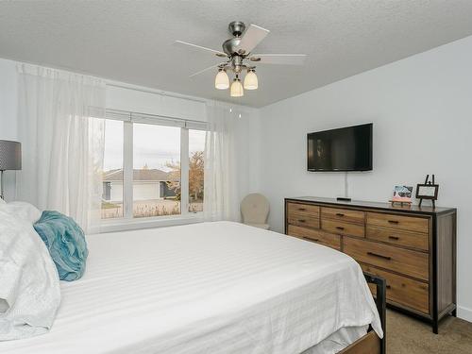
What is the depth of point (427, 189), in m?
2.58
